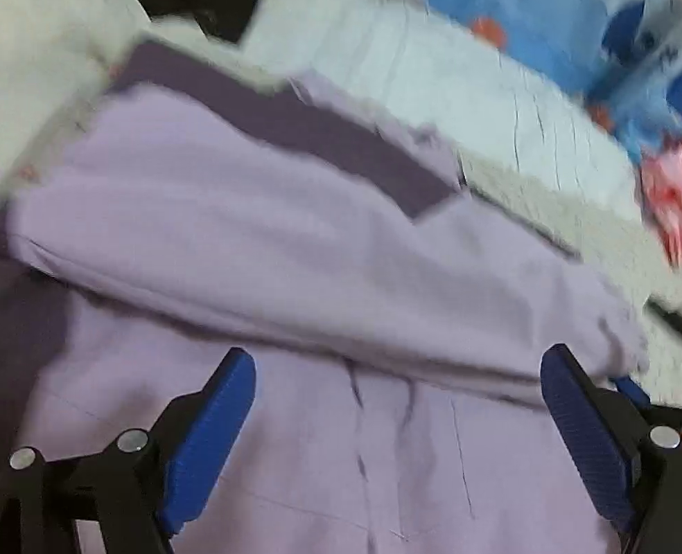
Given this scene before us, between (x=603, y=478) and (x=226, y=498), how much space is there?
16.7cm

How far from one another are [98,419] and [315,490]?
0.366 feet

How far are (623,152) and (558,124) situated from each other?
0.25m

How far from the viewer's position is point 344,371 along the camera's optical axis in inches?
9.92

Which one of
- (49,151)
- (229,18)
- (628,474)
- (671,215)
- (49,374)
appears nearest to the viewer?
(628,474)

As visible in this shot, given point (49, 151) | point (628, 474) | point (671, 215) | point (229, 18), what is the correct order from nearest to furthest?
point (628, 474)
point (49, 151)
point (229, 18)
point (671, 215)

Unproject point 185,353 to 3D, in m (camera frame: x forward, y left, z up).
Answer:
(0.208, 0.081, -0.040)

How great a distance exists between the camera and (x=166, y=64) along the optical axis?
1.074 feet

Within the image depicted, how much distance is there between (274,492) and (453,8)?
37.29 inches

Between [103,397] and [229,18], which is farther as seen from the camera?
[229,18]

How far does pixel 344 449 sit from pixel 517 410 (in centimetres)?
13.6

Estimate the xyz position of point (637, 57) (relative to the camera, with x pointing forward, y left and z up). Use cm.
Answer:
(83.2, -78.8, 59.0)

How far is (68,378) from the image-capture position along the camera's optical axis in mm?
163

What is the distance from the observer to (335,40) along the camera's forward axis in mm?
566

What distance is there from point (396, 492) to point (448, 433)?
55mm

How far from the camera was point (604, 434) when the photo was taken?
7.2 cm

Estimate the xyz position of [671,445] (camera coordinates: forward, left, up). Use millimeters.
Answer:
(60, -63, -35)

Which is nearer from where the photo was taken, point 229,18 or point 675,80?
point 229,18

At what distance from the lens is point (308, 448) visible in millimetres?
214

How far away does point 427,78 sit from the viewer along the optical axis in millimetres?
617

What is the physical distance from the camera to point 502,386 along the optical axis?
0.27m

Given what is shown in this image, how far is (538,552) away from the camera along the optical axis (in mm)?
208
